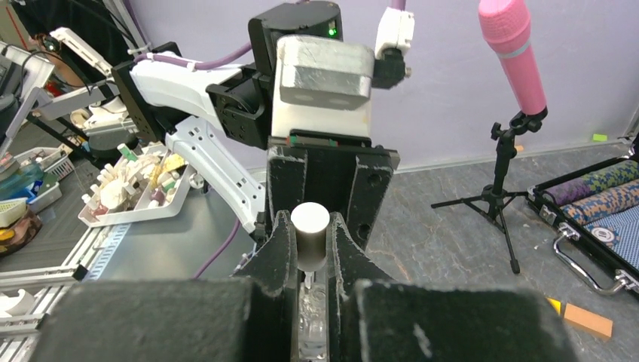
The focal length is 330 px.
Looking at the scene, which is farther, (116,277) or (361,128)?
(116,277)

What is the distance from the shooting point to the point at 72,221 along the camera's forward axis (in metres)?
2.152

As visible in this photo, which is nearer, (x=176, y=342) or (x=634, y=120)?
(x=176, y=342)

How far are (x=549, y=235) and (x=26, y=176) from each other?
312.1 cm

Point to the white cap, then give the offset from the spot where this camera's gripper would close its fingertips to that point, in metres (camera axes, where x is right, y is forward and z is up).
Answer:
(310, 230), offset (-0.001, -0.032, -0.001)

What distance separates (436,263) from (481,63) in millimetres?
407

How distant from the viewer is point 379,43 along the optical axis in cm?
15.5

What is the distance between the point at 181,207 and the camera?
0.801m

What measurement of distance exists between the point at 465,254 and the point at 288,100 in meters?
0.499

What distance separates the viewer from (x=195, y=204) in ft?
2.630

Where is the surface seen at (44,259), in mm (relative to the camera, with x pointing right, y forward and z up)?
(-1631, 1927, -463)

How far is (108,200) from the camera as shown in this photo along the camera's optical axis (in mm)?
792

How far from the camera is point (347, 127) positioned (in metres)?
0.191

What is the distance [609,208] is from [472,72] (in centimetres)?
33.9

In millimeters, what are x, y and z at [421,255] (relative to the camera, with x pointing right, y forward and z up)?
(183, 573, -129)

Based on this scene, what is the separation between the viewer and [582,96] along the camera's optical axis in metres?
0.689

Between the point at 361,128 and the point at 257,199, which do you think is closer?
the point at 361,128

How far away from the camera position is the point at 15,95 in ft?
1.565
